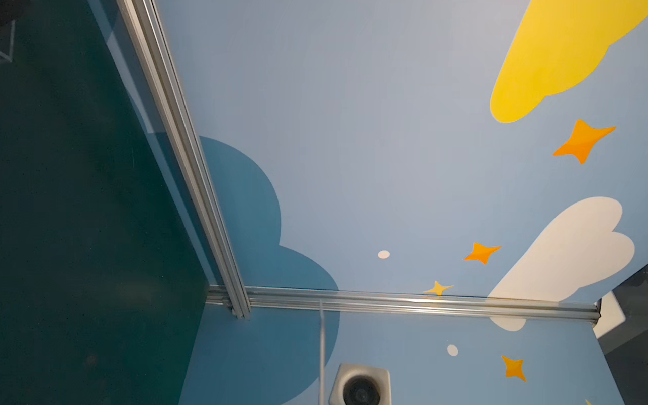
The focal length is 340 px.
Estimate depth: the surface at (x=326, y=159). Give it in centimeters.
Approximately 53.0 cm.
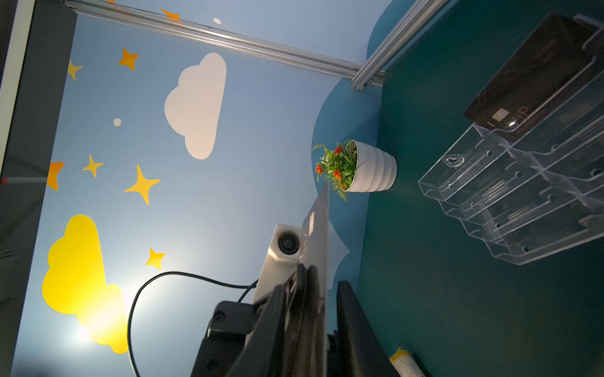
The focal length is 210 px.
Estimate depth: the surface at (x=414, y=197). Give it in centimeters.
Approximately 44.6 cm.
